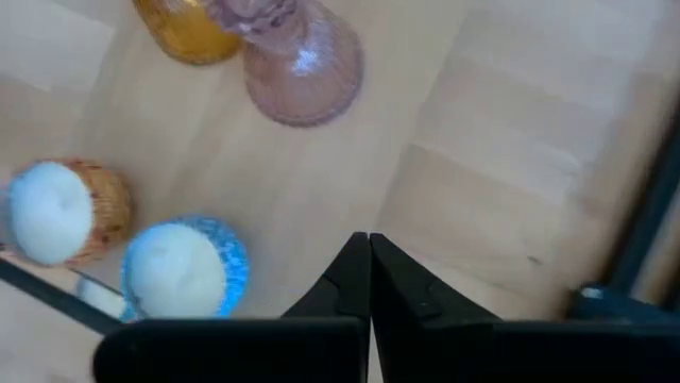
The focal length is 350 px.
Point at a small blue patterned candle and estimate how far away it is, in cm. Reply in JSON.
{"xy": [185, 261], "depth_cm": 18.0}
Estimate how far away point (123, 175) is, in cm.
21.4
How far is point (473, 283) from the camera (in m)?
0.332
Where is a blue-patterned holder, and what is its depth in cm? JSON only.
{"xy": [208, 225], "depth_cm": 17.9}
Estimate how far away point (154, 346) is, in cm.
3.4
